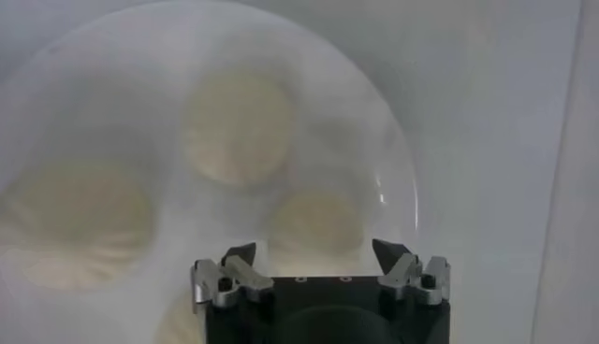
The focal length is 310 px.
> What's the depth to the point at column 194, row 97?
22 cm
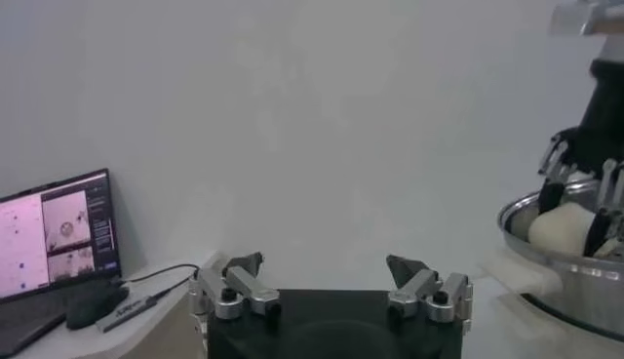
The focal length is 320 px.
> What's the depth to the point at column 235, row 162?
72 cm
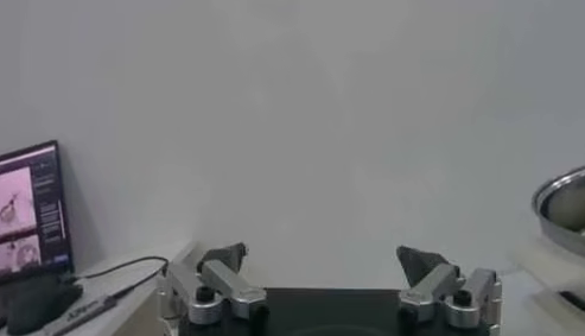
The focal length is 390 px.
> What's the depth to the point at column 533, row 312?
39 cm
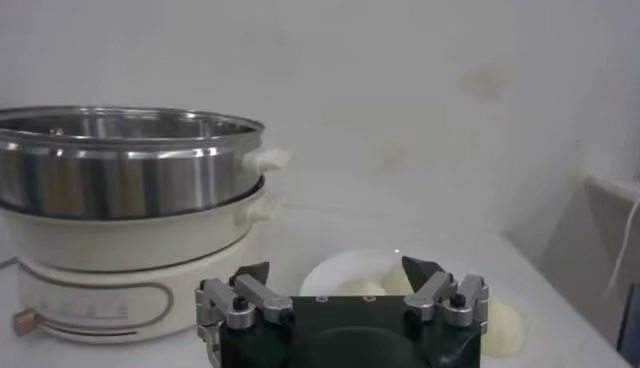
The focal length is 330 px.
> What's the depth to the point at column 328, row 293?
45 cm
